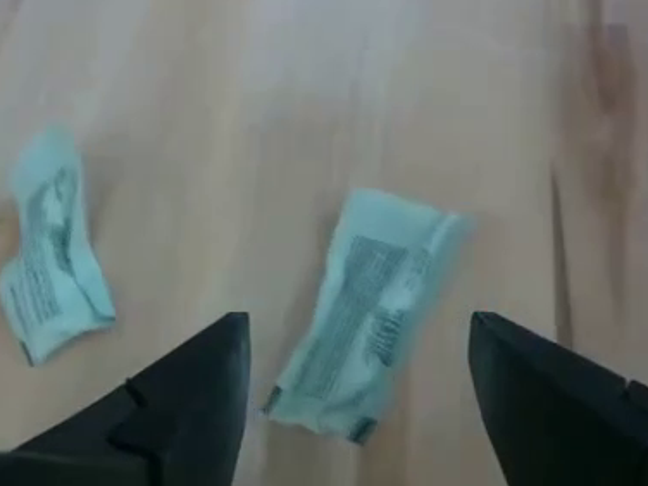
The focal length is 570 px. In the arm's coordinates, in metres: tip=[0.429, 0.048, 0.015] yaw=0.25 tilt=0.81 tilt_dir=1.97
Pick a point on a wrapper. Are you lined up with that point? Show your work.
Wrapper: at (367, 312)
Going straight down, the gripper lands at: (379, 366)
Error right in the picture ≈ -0.002 m
Error up in the picture ≈ 0.012 m
Picture right, in the arm's axes = (cos(yaw), sin(yaw)) = (cos(0.25), sin(0.25)) = (0.969, 0.247)
Picture up, in the arm's axes = (-sin(yaw), cos(yaw)) = (-0.247, 0.969)
Move = error right · picture right + error up · picture up = -0.002 · (0.969, 0.247) + 0.012 · (-0.247, 0.969) = (-0.005, 0.011) m
Target = tip + move = (0.429, 0.048) + (-0.005, 0.011) = (0.424, 0.059) m
Distance to move = √((-0.005)² + 0.011²) = 0.012 m
Lined up (within 0.02 m)? 0.012 < 0.02, so yes
